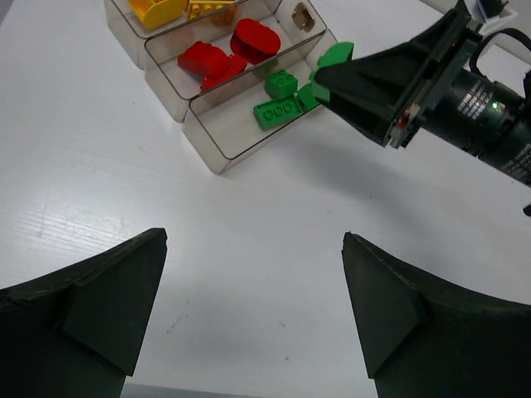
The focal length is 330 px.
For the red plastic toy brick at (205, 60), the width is 37 mm.
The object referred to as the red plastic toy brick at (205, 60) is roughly 57 mm long.
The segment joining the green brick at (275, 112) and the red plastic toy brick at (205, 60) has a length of 110 mm.
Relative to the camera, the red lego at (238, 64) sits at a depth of 405 mm.
